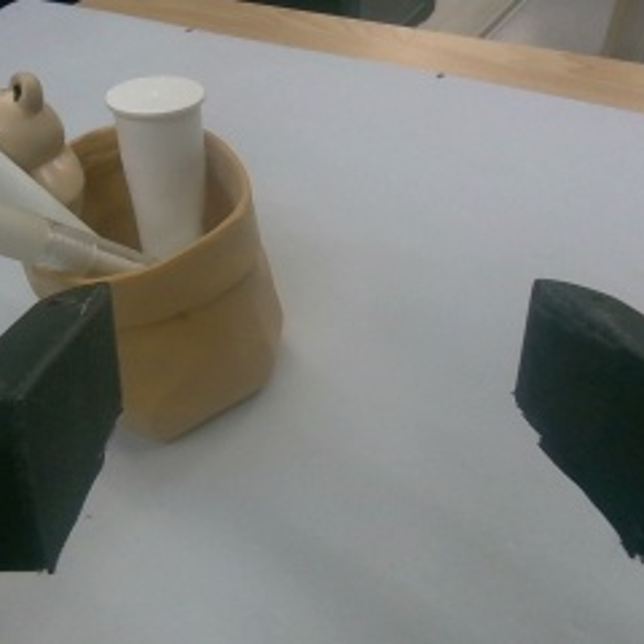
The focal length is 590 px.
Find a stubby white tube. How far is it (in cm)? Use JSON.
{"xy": [159, 148], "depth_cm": 16.0}
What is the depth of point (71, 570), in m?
0.17
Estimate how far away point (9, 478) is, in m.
0.07
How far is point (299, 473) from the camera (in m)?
0.18
